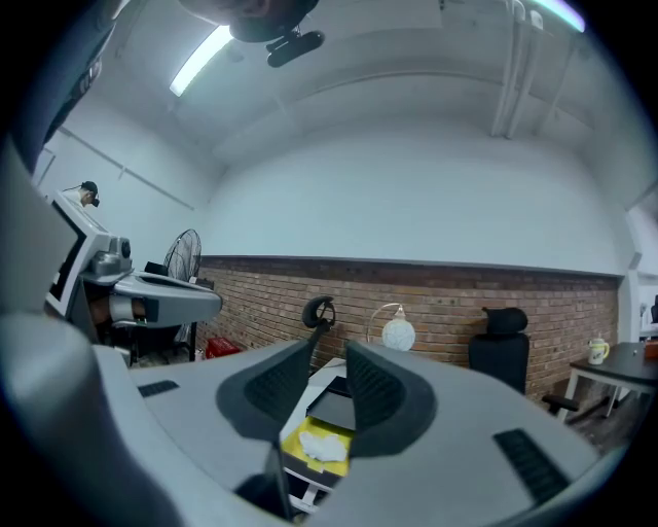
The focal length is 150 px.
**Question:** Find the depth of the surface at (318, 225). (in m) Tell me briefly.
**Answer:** It's 1.15m away.

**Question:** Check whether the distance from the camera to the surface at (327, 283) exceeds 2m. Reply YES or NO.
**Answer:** NO

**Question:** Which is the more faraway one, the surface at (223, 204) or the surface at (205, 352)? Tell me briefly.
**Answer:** I'd go with the surface at (223, 204).

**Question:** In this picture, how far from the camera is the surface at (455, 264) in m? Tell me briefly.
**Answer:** Maybe 0.74m.

